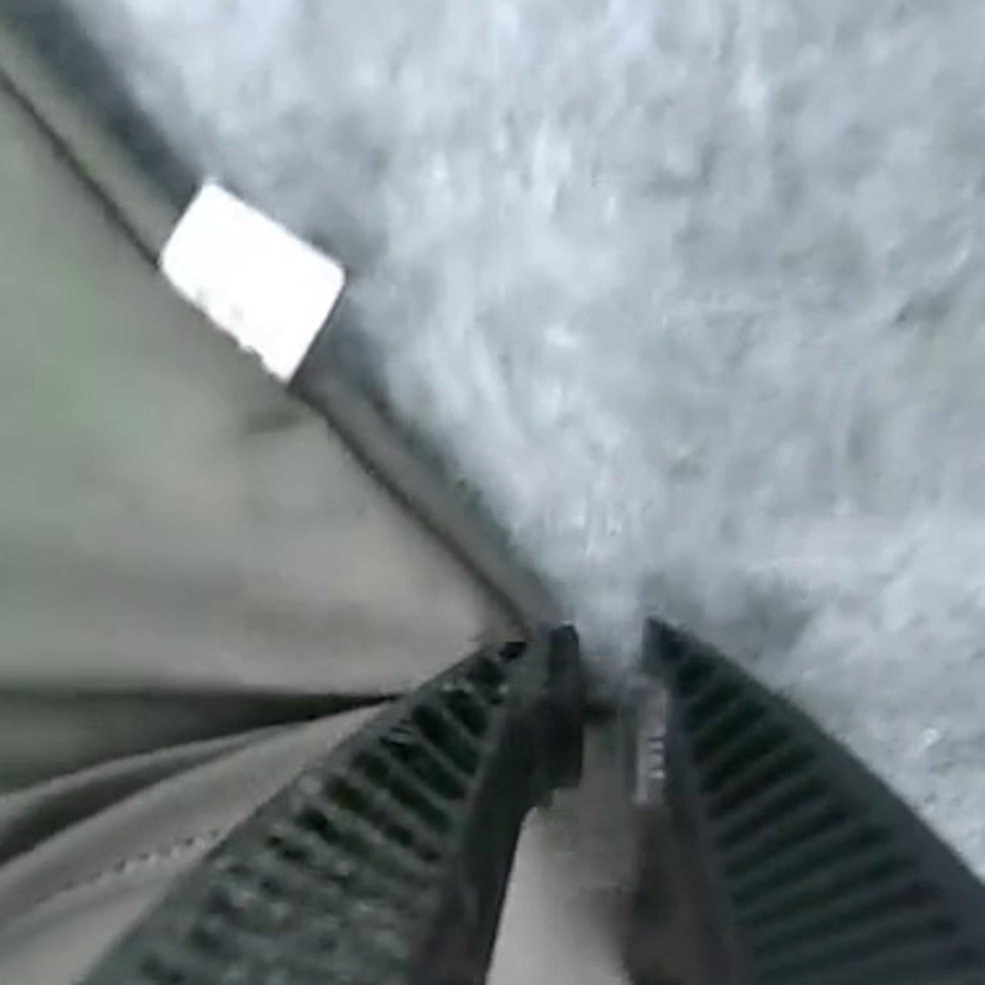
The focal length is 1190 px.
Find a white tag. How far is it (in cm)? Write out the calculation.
Pixel: (250, 281)
Endpoints: (218, 325), (282, 227)
Size in pixels = sqrt((282 - 218)^2 + (325 - 227)^2) = 117 px
Physical size: about 1.2 cm
Depth = focal length * physical size / size in pixels = 1190 * 1.2 / 117 = 12.2 cm
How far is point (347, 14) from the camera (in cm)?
11.1
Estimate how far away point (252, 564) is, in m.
0.131
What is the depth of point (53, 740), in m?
0.137
